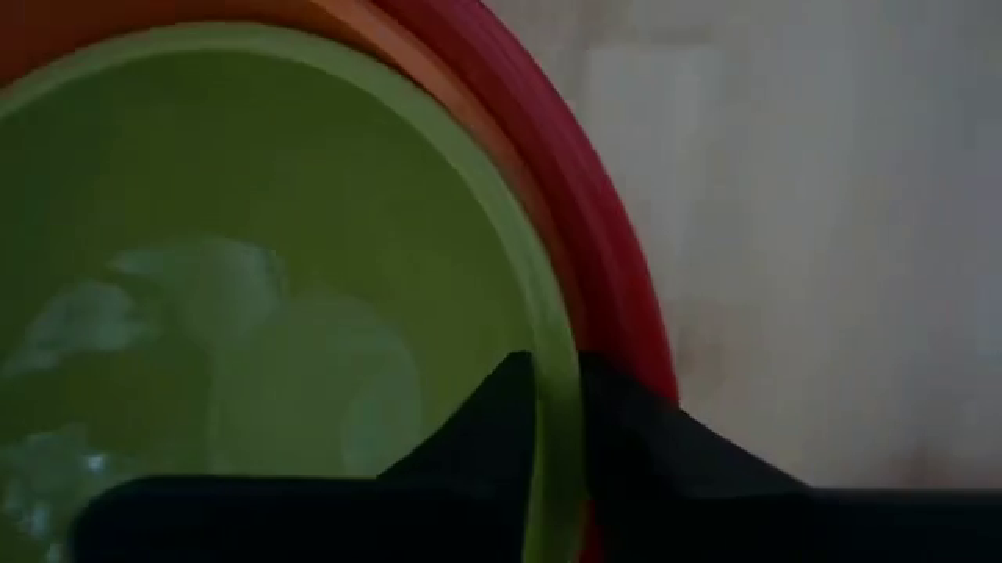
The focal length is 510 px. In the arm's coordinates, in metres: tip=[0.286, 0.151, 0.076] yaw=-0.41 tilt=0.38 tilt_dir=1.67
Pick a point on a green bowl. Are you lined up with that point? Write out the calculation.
Green bowl: pixel (279, 282)
Spot straight below the gripper: (554, 370)
Error right in the picture ≈ -0.083 m
Error up in the picture ≈ 0.017 m
Picture right, in the arm's axes = (cos(yaw), sin(yaw)) = (cos(-0.41), sin(-0.41)) = (0.917, -0.399)
Picture up, in the arm's axes = (-sin(yaw), cos(yaw)) = (0.399, 0.917)
Move = error right · picture right + error up · picture up = -0.083 · (0.917, -0.399) + 0.017 · (0.399, 0.917) = (-0.069, 0.049) m
Goal = tip + move = (0.286, 0.151) + (-0.069, 0.049) = (0.217, 0.200) m
Length of the move = √((-0.069)² + 0.049²) = 0.085 m
Lined up (within 0.02 m)? 0.085 ≥ 0.02, so no
